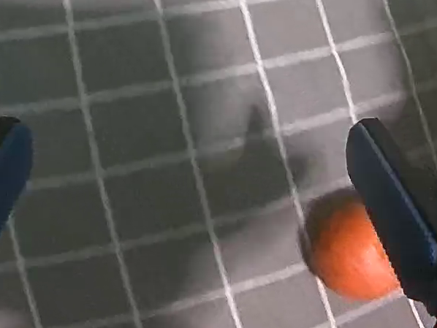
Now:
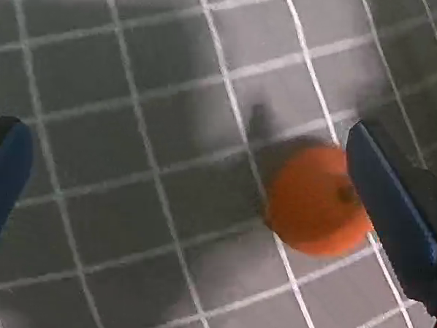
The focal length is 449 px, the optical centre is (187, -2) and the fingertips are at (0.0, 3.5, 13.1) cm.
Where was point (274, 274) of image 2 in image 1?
[295, 302]
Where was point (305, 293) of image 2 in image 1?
out of view
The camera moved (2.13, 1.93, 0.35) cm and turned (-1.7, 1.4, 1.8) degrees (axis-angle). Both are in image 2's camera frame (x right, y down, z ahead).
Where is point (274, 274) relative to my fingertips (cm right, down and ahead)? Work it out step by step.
Match in image 1: (295, 302)
Lens distortion: too large to triangulate
Depth ≈ 16.0 cm
Right of the camera ≈ 3.6 cm
Down from the camera ≈ 11.5 cm
From the fingertips = (right, down, depth) − fingertips = (3.6, 11.5, 16.0) − (0.0, 3.5, 13.1) = (3.6, 8.0, 2.9) cm
Between the fingers? no
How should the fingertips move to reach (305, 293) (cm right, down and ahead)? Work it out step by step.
Match in image 1: out of view, so can't triangulate
Depth ≈ 15.6 cm
Right of the camera ≈ 5.0 cm
Down from the camera ≈ 12.5 cm
From the fingertips = (right, down, depth) − fingertips = (5.0, 12.5, 15.6) − (0.0, 3.5, 13.1) = (5.0, 9.0, 2.5) cm
Between the fingers? no
